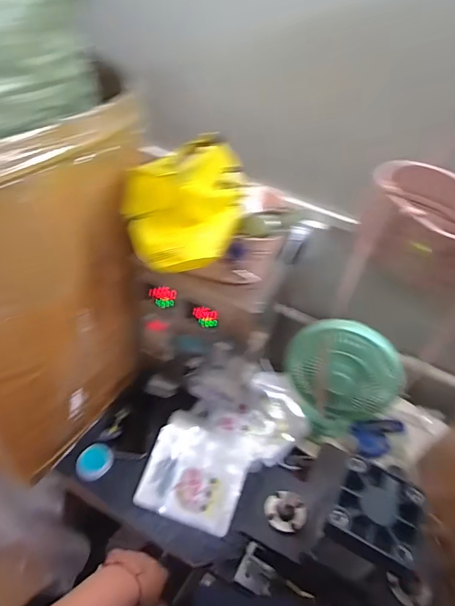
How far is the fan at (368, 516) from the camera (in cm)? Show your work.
Edge pixels: (327, 517), (415, 563)
Real size ≈ 11.2 cm
Size in the image = √((415 - 327)² + (563 - 517)²) = 99 px
Focal length ≈ 430 px
Depth = focal length × real size / size in the image = 430 × 11.2 / 99 = 48.6 cm
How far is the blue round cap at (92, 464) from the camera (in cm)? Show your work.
Edge pixels: (76, 462), (113, 462)
Real size ≈ 7.7 cm
Size in the image = 113 - 76 = 37 px
Depth = focal length × real size / size in the image = 430 × 7.7 / 37 = 89.5 cm
